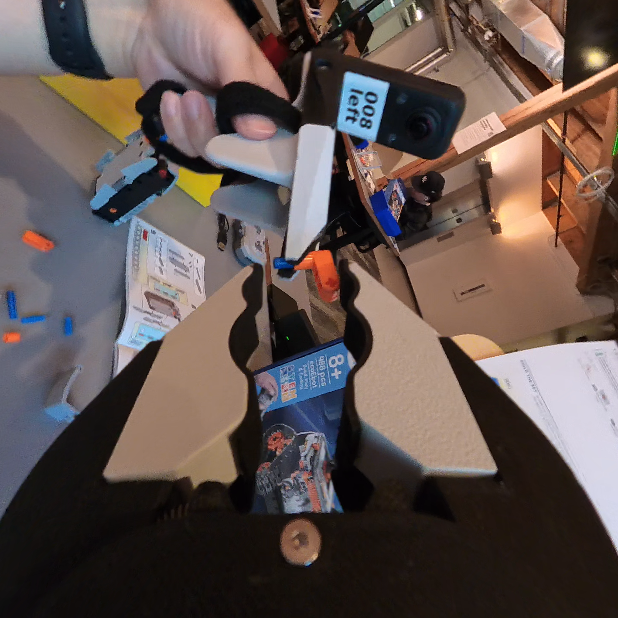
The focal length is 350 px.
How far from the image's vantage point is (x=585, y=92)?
296.1cm

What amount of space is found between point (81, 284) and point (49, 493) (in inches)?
13.66

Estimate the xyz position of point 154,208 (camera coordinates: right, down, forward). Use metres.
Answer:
(-0.216, -0.142, 0.483)

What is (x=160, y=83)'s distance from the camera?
0.198 m

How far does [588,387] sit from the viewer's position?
48.1 cm

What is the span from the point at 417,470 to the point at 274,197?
15.5 centimetres

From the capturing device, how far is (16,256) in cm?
30.5

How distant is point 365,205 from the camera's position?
7.493 feet

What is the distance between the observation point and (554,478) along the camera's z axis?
63mm

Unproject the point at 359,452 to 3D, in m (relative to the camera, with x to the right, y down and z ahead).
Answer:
(0.010, 0.029, 0.074)

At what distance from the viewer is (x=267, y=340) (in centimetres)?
61.9

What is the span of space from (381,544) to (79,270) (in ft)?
1.294

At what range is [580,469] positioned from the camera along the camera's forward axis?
1.424 feet

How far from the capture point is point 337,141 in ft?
9.307

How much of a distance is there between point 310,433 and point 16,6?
16.76 inches

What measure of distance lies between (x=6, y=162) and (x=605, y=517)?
73.4 cm

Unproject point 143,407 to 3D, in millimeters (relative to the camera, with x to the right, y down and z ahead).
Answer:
(-35, 21, 76)
